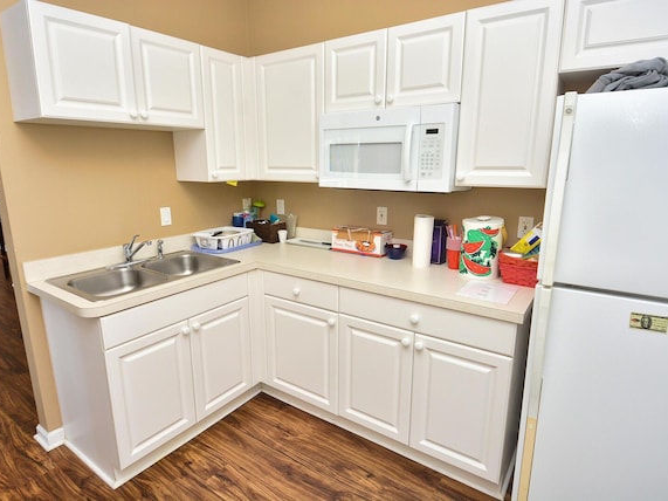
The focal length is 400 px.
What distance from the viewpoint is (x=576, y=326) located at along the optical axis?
1425 millimetres

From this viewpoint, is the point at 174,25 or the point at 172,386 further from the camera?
the point at 174,25

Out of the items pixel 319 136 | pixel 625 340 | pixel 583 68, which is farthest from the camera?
pixel 319 136

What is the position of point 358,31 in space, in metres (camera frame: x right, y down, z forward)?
(0.14, -1.32, 2.42)

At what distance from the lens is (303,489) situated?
73.4 inches

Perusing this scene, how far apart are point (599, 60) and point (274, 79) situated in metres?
1.67

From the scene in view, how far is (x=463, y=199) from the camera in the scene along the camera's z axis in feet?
7.35

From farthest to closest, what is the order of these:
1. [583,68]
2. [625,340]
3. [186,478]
[186,478]
[583,68]
[625,340]

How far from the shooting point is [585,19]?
159 cm

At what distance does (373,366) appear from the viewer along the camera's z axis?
201cm

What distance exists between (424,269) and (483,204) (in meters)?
0.48

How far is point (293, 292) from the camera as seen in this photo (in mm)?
2206

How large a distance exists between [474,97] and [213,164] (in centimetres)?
150

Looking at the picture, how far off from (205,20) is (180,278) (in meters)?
1.77

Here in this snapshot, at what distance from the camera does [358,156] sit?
7.11 feet

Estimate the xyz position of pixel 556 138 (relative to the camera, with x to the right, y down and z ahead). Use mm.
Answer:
(745, -376, 1378)

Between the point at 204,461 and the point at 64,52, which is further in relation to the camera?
the point at 204,461

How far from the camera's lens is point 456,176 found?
1.94 meters

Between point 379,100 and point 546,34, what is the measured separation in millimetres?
767

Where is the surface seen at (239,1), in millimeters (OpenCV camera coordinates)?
(-676, -1768, 2835)

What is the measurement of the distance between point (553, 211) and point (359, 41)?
135cm

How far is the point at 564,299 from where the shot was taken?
4.67 feet

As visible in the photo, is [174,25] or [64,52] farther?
[174,25]
